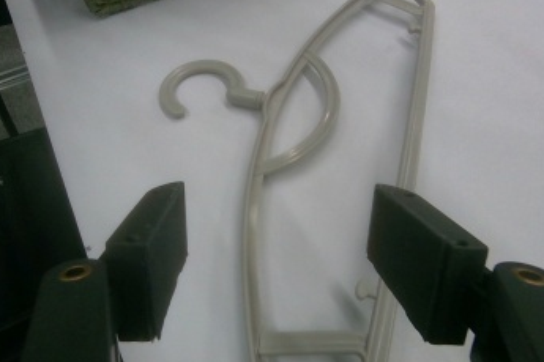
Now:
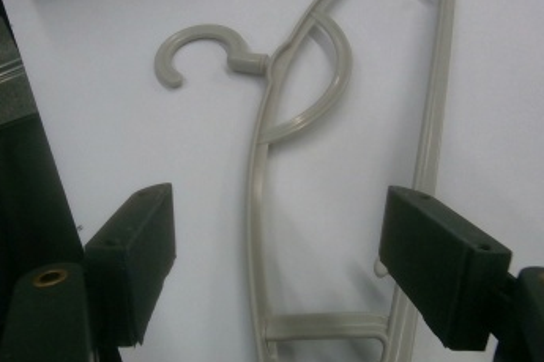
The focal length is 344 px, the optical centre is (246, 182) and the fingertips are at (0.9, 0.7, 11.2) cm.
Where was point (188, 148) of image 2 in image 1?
[189, 176]
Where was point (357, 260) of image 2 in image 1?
[341, 283]
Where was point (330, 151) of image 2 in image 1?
[319, 183]
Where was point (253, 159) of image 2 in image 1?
[249, 188]
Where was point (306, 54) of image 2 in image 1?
[299, 91]
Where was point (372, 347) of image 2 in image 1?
out of view
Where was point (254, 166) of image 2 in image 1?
[250, 195]
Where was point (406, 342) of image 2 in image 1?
[381, 357]
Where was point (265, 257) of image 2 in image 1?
[259, 279]
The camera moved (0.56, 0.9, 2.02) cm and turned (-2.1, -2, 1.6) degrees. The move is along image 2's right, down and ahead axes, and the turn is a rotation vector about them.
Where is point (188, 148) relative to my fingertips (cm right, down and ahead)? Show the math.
In image 1: (189, 176)
Lens distortion: small
Without the rotation = (189, 176) rotated by (2.1, 2, -1.6) degrees = (201, 165)
Shift in y = 165 - 148 = 17 px
Pixels from centre = 165 - 182 = -17 px
Depth = (focal length × move down - pixels from centre × move ahead) / shift = (344 × 0.9 - (-17) × 2.02) / 17 = (309.6 - (-34.34)) / 17 = 343.94 / 17 = 20.2 cm
Right of the camera = (x - centre x) × depth / focal length = (188 - 246) × 20.2 / 344 = -3.4 cm
Down from the camera = (y - centre y) × depth / focal length = (148 - 182) × 20.2 / 344 = -2.0 cm
Offset = (right, down, depth) - fingertips = (-3.4, -2.0, 20.2) - (0.9, 0.7, 11.2) = (-4.3, -2.7, 9.0) cm
If I closed now, would that point be between the fingertips? no
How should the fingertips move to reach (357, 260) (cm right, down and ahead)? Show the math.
In image 1: (341, 283)
Lens distortion: small
Without the rotation = (341, 283) rotated by (2.1, 2, -1.6) degrees = (356, 268)
Shift in y = 268 - 260 = 8 px, too small to triangulate
Depth by eye ≈ 17.5 cm
Right of the camera = (x - centre x) × depth / focal length = (357 - 246) × 17.5 / 344 = 5.6 cm
Down from the camera = (y - centre y) × depth / focal length = (260 - 182) × 17.5 / 344 = 4.0 cm
Offset = (right, down, depth) - fingertips = (5.6, 4.0, 17.5) - (0.9, 0.7, 11.2) = (4.7, 3.3, 6.3) cm
If I closed now, would that point be between the fingertips? no
